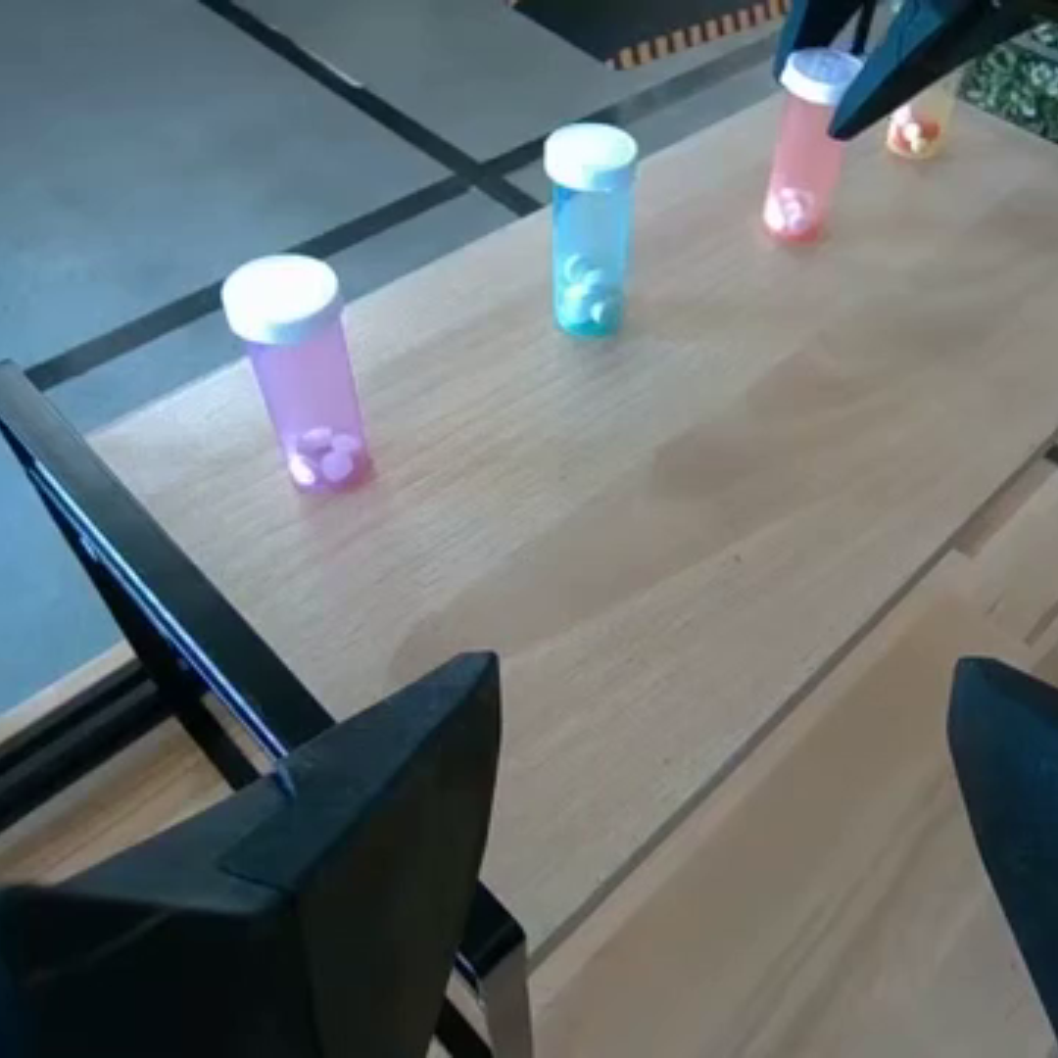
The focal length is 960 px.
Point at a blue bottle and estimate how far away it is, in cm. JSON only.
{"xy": [589, 227], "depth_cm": 28.9}
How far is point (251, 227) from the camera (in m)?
2.00
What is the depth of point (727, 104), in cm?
250.0
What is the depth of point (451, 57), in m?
2.58
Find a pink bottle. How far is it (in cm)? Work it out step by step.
Pixel: (301, 371)
Opposite edges: (259, 387), (348, 358)
Apparent size = √((348 − 259)² + (387 − 358)²) = 94 px
Physical size ≈ 2.3 cm
Depth = focal length × physical size / apparent size = 960 × 2.3 / 94 = 23.5 cm
